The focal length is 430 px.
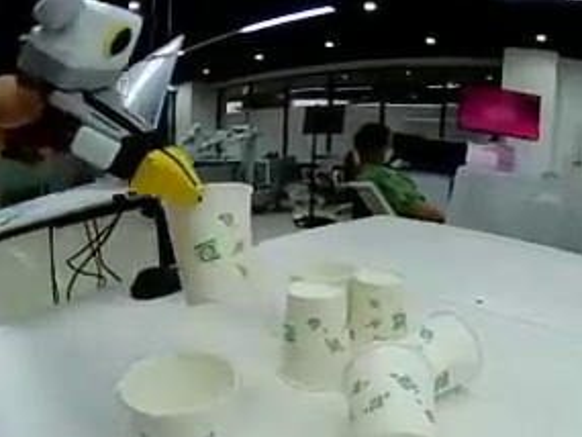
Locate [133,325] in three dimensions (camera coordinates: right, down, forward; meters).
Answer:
(-0.204, 0.126, 0.514)

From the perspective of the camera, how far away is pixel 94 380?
0.379 meters

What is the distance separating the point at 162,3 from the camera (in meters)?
0.751

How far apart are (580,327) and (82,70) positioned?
0.645 meters

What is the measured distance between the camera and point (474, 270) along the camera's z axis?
75.8cm

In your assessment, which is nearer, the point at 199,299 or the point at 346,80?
the point at 199,299

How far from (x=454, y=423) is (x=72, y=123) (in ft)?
1.208

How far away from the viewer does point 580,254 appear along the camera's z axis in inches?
37.69

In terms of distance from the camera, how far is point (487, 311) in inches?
21.63

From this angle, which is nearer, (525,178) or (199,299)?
(199,299)

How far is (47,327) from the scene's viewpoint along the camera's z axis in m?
0.515

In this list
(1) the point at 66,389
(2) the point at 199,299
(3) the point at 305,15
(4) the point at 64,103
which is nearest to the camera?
(4) the point at 64,103

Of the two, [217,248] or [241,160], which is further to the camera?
[241,160]

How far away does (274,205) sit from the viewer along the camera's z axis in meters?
5.471

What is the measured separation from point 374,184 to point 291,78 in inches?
159.80

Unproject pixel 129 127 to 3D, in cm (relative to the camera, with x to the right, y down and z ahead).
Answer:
(-12.2, -7.3, 30.7)

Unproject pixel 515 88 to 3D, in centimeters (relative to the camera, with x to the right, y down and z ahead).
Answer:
(254.0, -169.5, 449.8)

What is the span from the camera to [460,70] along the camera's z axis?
5060mm

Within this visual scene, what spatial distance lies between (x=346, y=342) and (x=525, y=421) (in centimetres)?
17.8

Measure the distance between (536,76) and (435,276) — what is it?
4.811 metres

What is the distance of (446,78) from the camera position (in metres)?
5.160

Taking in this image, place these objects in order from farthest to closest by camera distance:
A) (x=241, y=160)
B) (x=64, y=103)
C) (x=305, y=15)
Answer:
(x=241, y=160) → (x=305, y=15) → (x=64, y=103)

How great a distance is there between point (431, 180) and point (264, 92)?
8.597ft
